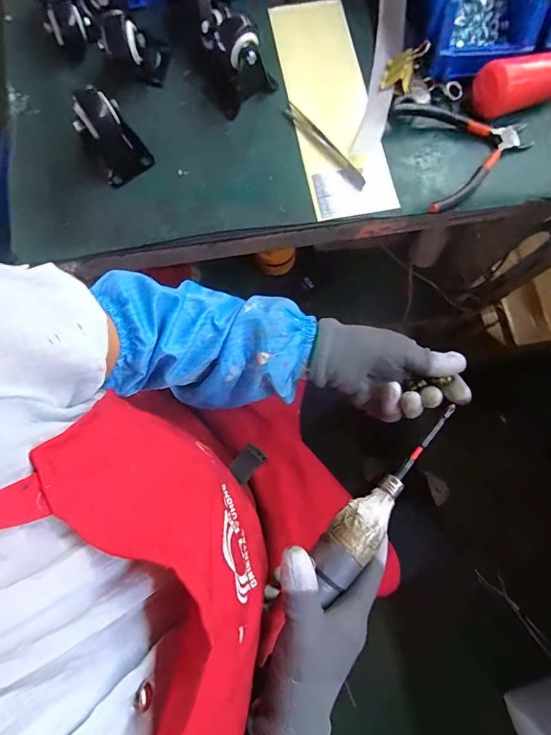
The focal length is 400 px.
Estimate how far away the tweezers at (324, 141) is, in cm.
41.7
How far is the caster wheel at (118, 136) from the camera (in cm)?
37.8
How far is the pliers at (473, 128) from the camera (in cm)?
40.9
